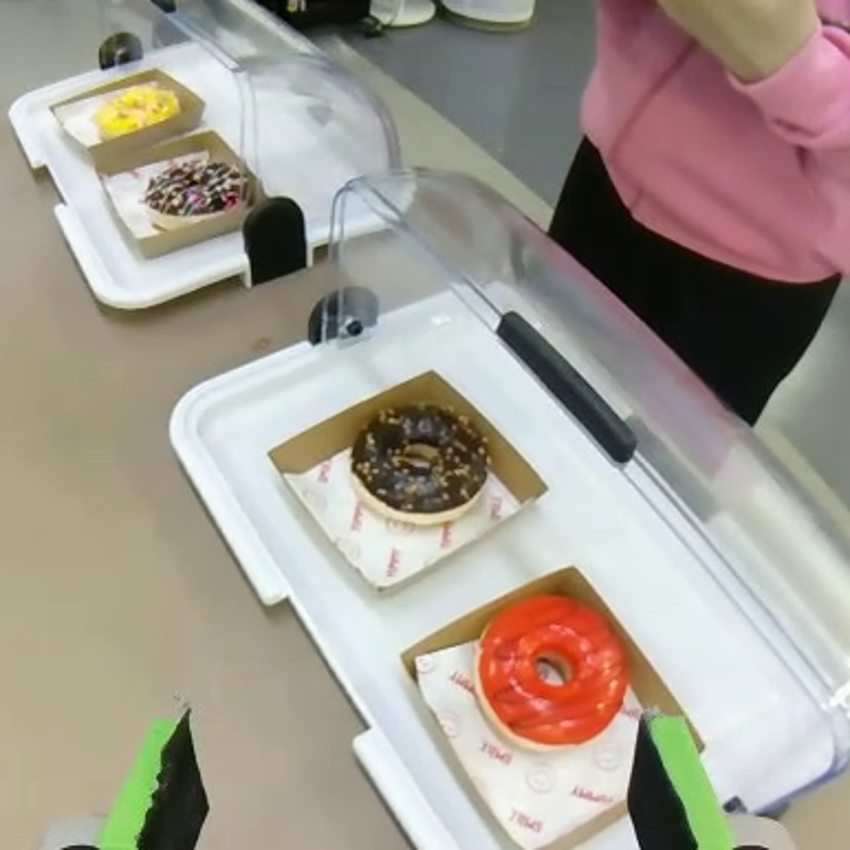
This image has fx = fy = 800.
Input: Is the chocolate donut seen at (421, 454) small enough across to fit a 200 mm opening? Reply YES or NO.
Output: YES.
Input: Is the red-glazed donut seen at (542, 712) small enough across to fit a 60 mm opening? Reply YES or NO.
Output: NO.
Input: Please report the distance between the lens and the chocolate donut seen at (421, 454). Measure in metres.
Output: Approx. 0.537 m.
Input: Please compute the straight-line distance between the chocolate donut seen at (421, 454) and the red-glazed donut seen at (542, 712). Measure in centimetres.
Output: Approx. 19.4 cm.
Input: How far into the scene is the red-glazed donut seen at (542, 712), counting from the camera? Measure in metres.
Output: Approx. 0.436 m.
